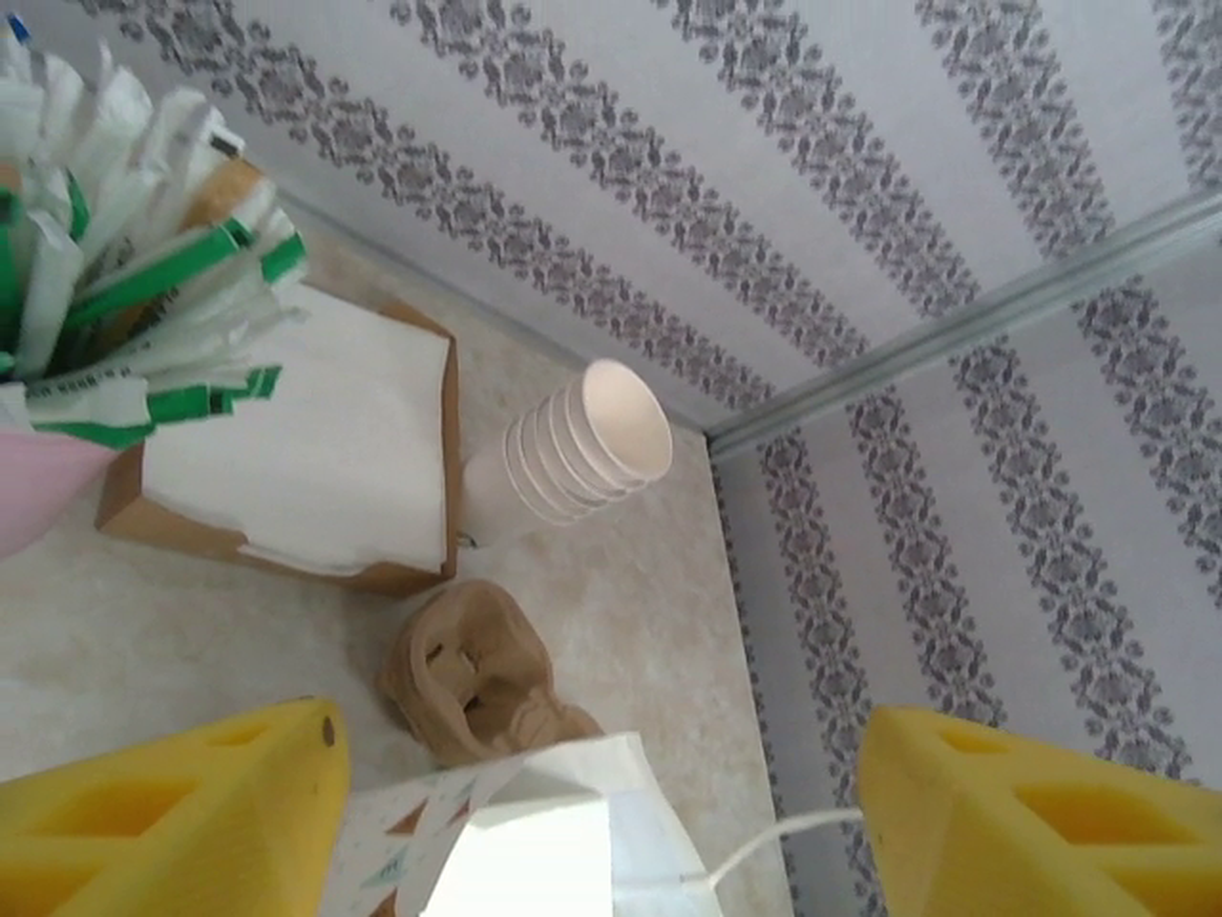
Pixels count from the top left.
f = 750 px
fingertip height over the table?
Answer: approx. 38.0 cm
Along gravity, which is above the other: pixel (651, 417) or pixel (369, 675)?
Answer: pixel (651, 417)
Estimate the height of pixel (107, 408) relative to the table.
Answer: approx. 20.9 cm
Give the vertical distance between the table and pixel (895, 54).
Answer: approx. 41.4 cm
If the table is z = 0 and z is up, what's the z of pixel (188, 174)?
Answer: approx. 21.4 cm
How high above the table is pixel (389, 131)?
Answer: approx. 9.4 cm
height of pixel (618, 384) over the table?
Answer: approx. 18.7 cm
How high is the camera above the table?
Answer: approx. 44.4 cm
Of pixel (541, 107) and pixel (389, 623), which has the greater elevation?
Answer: pixel (541, 107)
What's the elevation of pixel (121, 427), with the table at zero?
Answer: approx. 20.4 cm
